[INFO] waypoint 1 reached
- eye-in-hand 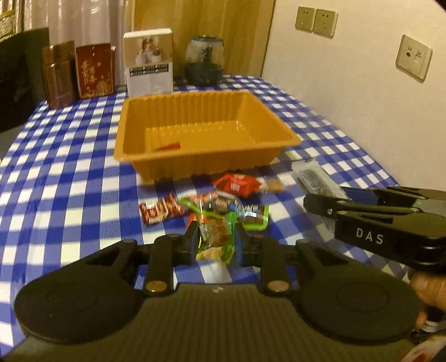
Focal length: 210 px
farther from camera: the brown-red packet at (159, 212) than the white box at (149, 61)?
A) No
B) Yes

A

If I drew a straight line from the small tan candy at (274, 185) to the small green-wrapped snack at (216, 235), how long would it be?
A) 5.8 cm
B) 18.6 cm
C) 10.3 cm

B

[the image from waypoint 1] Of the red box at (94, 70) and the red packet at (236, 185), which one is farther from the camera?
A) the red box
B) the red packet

A

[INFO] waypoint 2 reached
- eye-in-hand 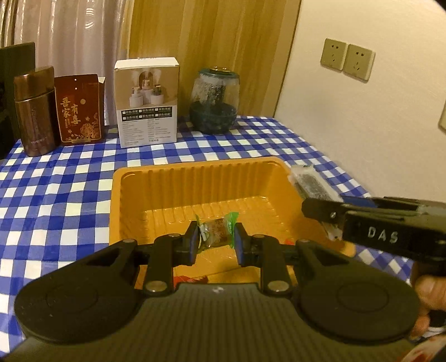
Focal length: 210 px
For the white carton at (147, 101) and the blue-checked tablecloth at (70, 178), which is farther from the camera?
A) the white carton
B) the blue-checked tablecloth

A

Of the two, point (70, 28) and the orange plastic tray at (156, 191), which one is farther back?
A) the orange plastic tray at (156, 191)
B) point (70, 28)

B

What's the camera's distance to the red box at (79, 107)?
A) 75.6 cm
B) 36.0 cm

B

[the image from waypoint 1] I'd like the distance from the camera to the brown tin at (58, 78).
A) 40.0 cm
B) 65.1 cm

A

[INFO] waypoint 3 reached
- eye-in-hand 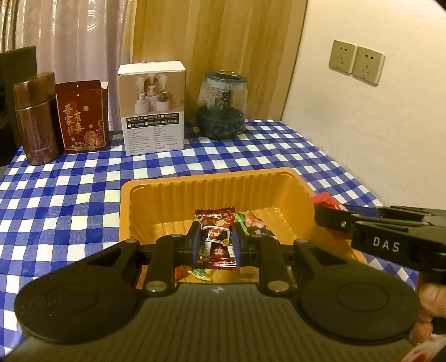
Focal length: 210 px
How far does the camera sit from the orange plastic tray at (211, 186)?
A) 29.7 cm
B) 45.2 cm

A

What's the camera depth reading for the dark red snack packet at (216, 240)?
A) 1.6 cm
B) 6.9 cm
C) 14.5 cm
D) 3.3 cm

C

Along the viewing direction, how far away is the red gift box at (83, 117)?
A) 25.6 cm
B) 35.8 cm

B

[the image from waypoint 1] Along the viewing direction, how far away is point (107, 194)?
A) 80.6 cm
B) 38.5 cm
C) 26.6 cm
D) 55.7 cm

C

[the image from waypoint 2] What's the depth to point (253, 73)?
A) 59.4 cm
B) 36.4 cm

A

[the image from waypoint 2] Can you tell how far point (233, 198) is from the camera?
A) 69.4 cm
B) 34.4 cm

B

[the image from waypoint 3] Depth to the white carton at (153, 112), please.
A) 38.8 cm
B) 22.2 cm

A

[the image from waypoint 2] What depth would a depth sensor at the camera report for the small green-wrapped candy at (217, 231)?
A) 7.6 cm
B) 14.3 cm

B

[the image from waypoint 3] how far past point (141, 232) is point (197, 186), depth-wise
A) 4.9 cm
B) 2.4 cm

A

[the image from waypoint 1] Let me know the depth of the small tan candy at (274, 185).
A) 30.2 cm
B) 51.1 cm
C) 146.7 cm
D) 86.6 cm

A

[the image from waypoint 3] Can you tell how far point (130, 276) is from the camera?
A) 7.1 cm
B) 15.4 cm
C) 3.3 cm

A

